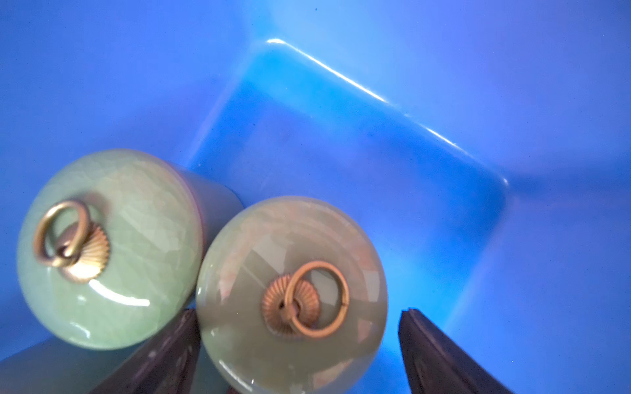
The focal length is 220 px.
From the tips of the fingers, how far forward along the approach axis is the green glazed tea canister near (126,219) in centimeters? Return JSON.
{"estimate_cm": 1.4}
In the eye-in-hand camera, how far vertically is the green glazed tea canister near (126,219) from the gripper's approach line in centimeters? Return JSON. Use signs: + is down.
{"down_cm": -4.0}
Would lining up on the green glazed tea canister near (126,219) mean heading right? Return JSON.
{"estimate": false}
